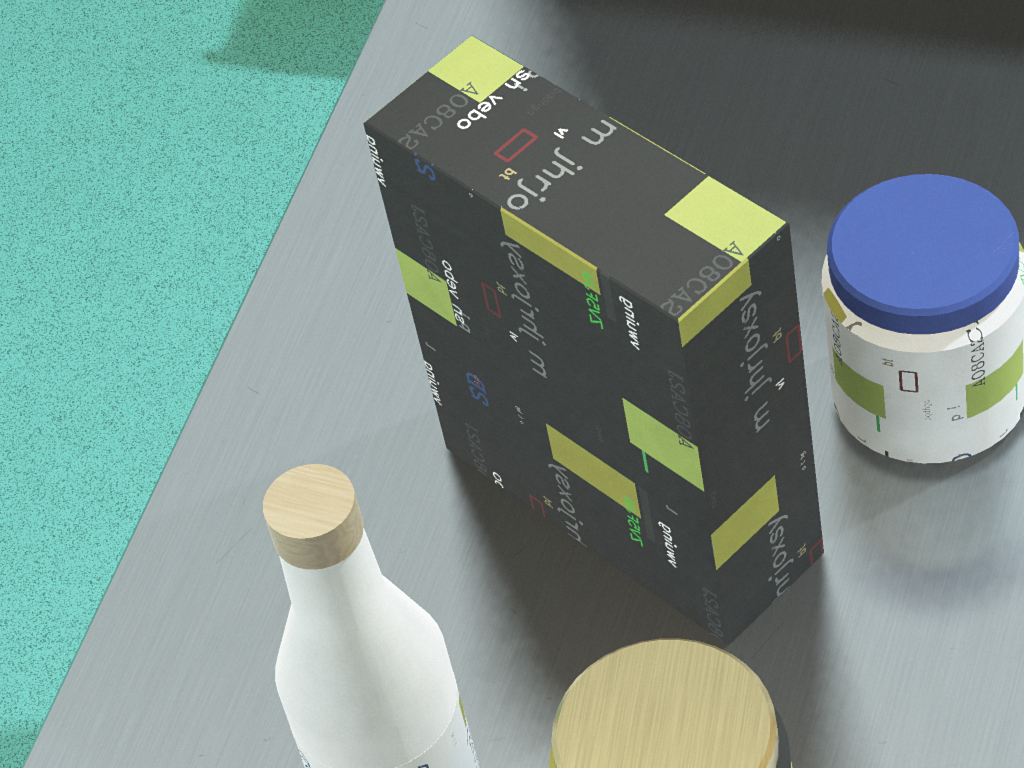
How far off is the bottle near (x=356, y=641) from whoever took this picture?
0.999 m

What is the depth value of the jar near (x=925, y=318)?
1.159 m

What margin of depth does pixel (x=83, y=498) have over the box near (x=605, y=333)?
1.285 m

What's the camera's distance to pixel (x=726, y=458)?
1.110 m

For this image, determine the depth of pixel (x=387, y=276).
1.339 m

